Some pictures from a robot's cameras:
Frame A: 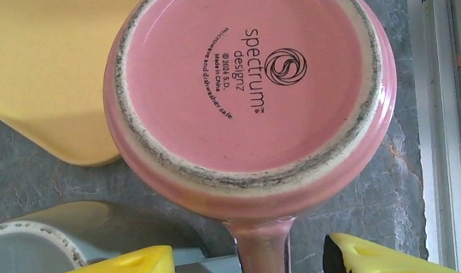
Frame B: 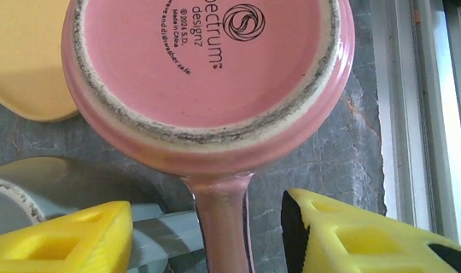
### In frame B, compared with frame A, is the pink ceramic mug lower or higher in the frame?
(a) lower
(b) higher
b

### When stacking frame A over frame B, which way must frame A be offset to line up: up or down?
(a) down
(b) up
b

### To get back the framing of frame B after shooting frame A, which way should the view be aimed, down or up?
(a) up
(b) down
b

